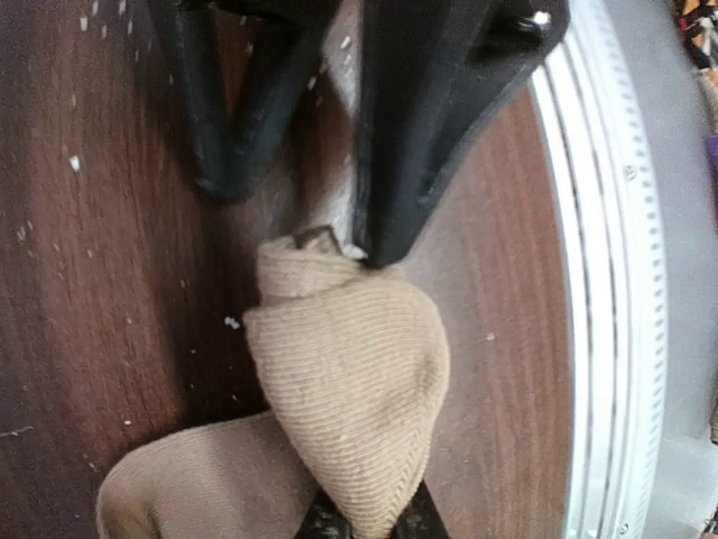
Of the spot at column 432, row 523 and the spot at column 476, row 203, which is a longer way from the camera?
the spot at column 476, row 203
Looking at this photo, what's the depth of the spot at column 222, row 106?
8.7 cm
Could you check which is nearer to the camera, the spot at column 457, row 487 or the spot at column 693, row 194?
the spot at column 457, row 487
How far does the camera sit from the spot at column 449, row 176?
7.7 cm
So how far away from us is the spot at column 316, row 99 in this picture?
12.1 cm
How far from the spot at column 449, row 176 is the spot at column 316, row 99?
7.0 cm
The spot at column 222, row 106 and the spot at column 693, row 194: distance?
39.1 cm
